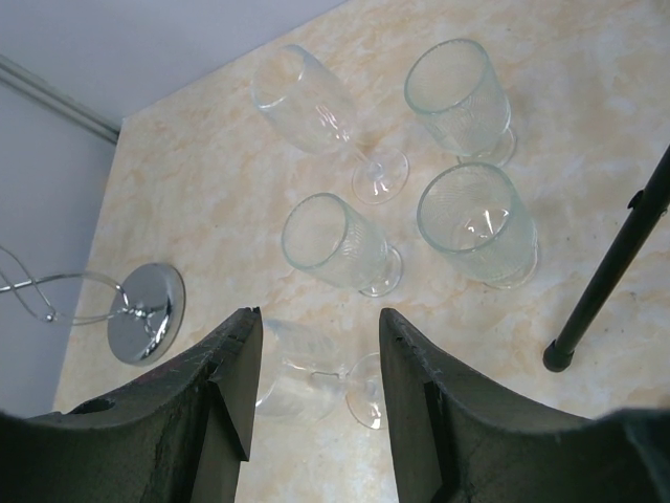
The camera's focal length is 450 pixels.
Distance from the spot at pixel x=336, y=205 to the spot at pixel x=65, y=255?
A. 1035 mm B. 669 mm

B. 669 mm

Compute the depth of the spot at pixel x=255, y=135 in camera coordinates.
A. 645 mm B. 1137 mm

A. 645 mm

Estimate the distance from the camera to the spot at pixel x=336, y=205.
A. 179 mm B. 378 mm

B. 378 mm

Checking: how far is the spot at pixel x=219, y=311 from my camera right now?
A. 567 mm B. 1504 mm C. 923 mm D. 348 mm

A. 567 mm

Depth estimate for the spot at pixel x=467, y=241, please.
A. 635 mm B. 134 mm C. 378 mm D. 225 mm

C. 378 mm

How far off is the spot at pixel x=41, y=214 from whoever took this picture?
A. 565 mm B. 284 mm C. 401 mm D. 796 mm

D. 796 mm

Can you tell how far the spot at pixel x=65, y=255 is from the camera?
A. 2650 mm B. 4758 mm C. 1476 mm D. 822 mm

D. 822 mm

The spot at pixel x=662, y=31 — depth?
A. 385 mm B. 273 mm

A. 385 mm

